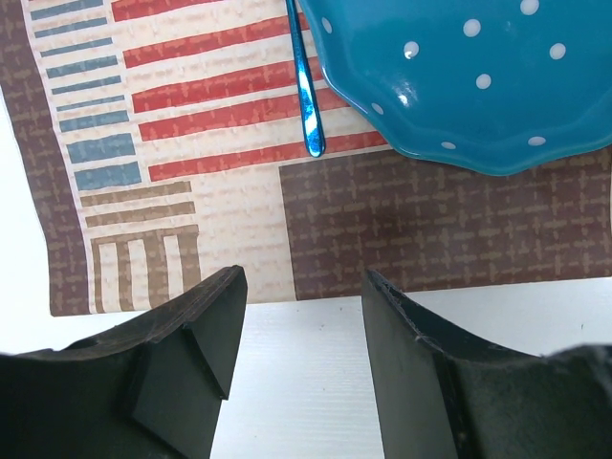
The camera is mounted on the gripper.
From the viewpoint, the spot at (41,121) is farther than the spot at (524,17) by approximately 0.051 m.
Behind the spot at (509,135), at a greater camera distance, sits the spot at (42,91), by 0.034 m.
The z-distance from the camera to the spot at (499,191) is 0.212 m.
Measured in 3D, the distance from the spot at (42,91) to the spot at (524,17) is 0.277 m.
